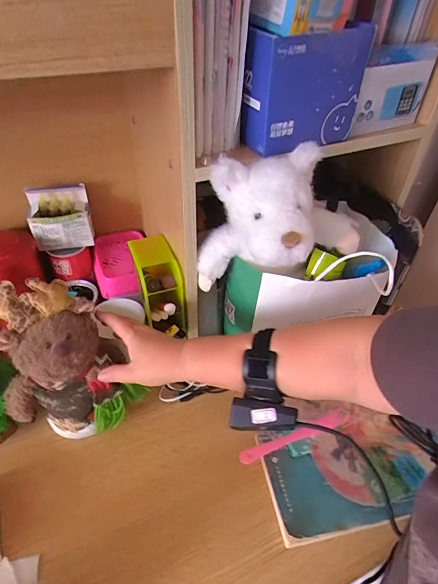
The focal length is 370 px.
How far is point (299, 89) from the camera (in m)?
0.38
